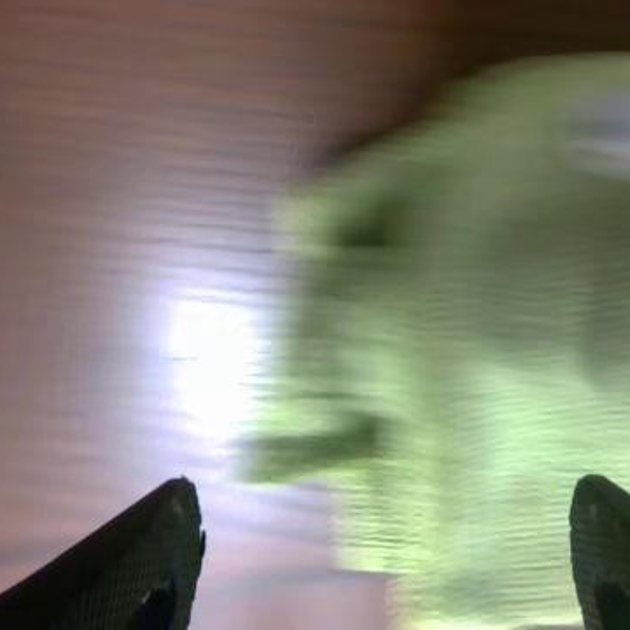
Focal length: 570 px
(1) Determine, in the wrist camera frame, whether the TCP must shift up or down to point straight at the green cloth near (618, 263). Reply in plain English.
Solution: The answer is up.
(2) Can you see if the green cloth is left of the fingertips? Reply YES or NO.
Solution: NO
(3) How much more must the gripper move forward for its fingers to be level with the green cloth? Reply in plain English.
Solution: Estimated 0.064 metres.
